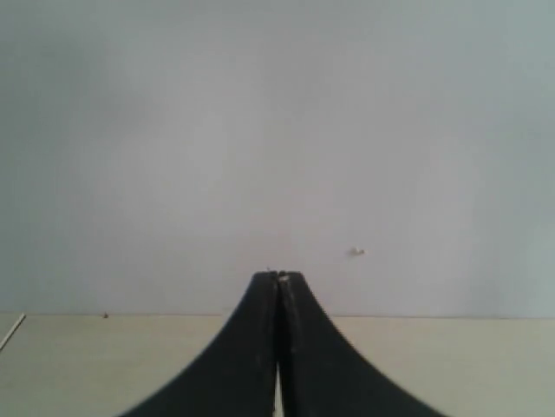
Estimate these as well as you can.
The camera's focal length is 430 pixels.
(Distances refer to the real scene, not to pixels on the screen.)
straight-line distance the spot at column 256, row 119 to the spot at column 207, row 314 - 326 mm
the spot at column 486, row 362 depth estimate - 622 mm
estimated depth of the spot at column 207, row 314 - 675 mm
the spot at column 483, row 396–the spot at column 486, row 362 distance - 67 mm
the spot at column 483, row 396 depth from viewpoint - 566 mm
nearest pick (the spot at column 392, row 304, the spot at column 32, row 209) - the spot at column 32, row 209
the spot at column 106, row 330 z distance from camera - 655 mm
